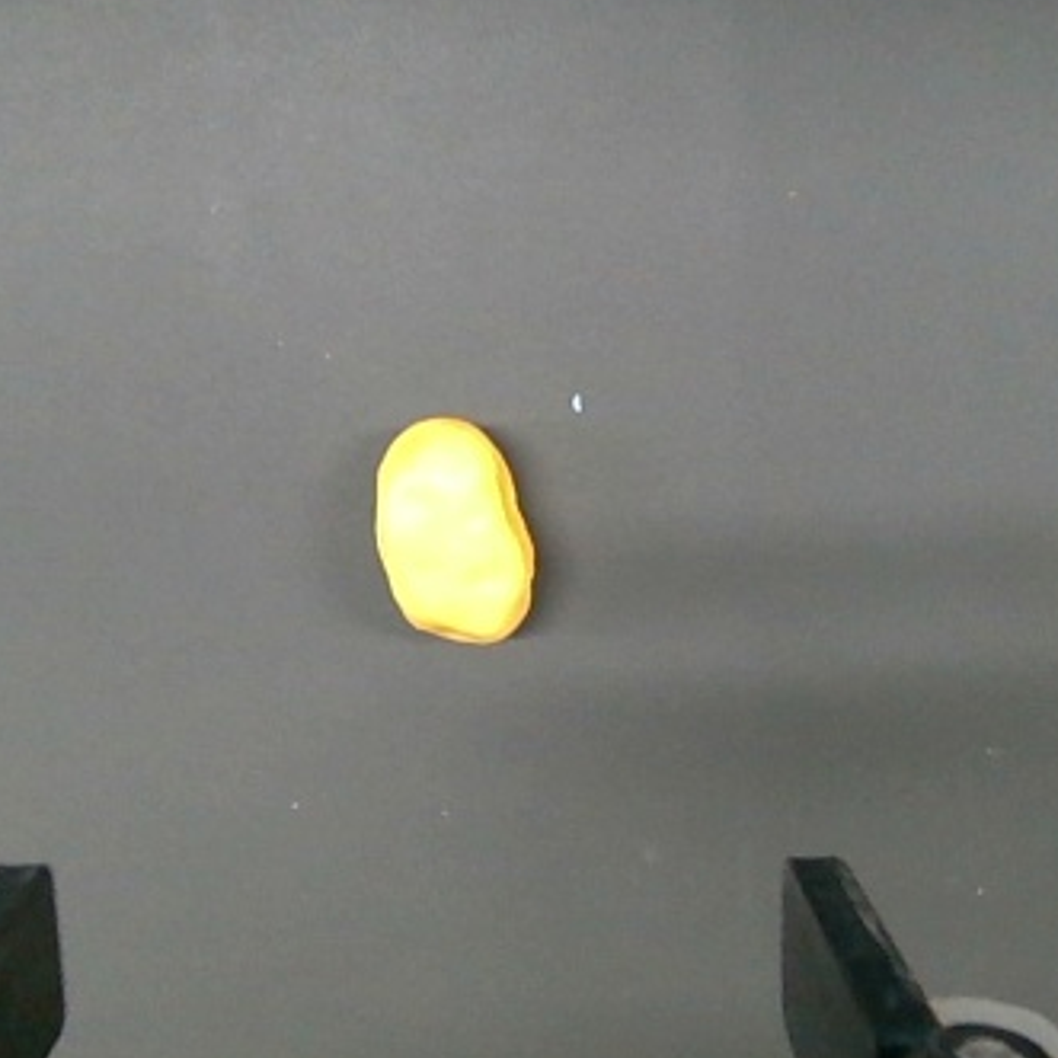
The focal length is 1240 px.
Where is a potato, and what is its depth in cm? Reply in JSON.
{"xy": [458, 532], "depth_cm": 48.2}
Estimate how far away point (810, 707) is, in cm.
53.9
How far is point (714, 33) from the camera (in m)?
0.497
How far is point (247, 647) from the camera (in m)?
0.544
